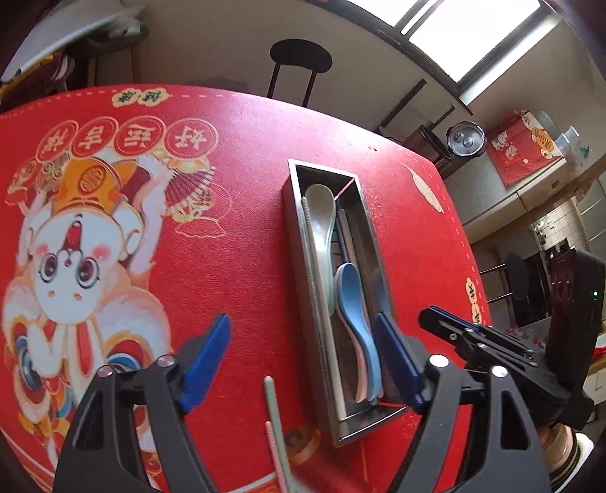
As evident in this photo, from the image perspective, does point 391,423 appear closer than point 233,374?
No

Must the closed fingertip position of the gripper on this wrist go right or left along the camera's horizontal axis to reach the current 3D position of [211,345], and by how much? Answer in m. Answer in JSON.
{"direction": "left", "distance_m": 0.037}

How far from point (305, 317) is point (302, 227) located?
3.24 inches

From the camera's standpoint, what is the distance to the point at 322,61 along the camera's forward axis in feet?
2.06

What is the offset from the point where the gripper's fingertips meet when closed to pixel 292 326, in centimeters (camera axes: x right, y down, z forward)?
(-0.8, 3.5, 8.4)

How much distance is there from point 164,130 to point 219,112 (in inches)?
3.50

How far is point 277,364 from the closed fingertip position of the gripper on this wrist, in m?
0.09

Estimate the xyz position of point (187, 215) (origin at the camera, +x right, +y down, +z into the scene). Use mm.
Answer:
(-112, -36, 210)

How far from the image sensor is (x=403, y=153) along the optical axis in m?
0.48

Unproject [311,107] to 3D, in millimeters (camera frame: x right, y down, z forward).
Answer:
(53, -781, 1081)

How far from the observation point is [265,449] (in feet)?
0.50

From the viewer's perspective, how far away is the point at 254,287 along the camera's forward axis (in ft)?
0.70

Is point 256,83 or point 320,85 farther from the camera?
point 320,85

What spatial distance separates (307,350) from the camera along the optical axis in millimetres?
205

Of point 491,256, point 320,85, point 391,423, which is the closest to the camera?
point 391,423

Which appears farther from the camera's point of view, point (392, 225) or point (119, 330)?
point (392, 225)

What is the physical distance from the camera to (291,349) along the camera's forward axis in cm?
20.4

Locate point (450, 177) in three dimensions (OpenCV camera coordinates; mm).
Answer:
(1205, -609, 1541)

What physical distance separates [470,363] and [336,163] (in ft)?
1.05

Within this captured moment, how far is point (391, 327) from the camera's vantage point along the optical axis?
98 millimetres

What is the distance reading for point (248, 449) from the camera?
14.6 cm

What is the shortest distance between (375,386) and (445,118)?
165.7 centimetres

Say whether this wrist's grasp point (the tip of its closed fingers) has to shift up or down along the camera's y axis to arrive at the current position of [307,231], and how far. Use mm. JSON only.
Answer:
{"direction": "up", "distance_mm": 54}

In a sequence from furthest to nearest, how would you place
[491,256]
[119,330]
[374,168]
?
[491,256]
[374,168]
[119,330]

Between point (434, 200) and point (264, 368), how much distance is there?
0.49m

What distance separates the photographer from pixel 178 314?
173mm

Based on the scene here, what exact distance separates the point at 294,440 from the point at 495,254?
331.7 centimetres
